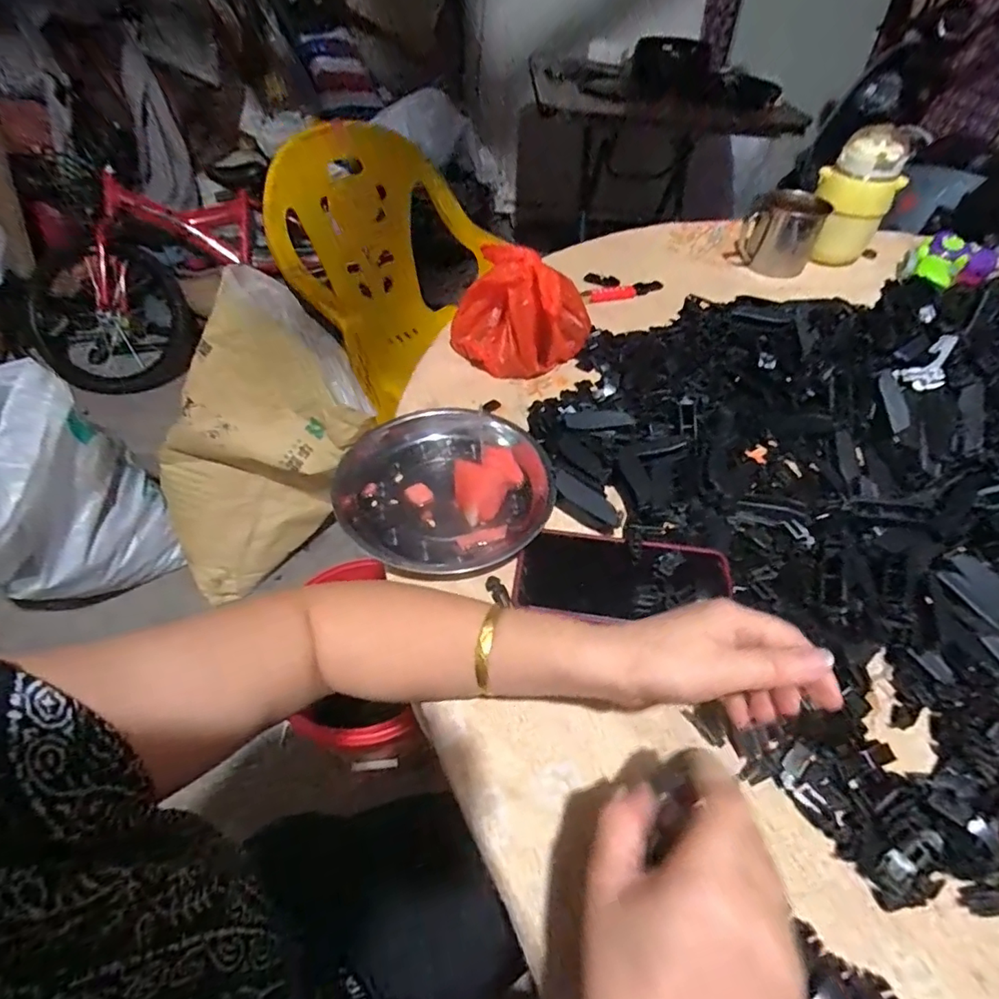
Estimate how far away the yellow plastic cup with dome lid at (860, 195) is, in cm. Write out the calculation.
Opposite edges: (896, 126), (811, 261)
True span ≈ 23.5 cm
Apparent span = √((896 - 811)² + (261 - 126)²) = 160 px
Focal length ≈ 520 px
Depth = focal length · true span / apparent span = 520 · 23.5 / 160 = 76.4 cm
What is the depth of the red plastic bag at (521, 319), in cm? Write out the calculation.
Opposite edges: (450, 326), (592, 326)
True span ≈ 16.4 cm
Apparent span = 592 - 450 = 142 px
Depth = focal length · true span / apparent span = 520 · 16.4 / 142 = 60.1 cm
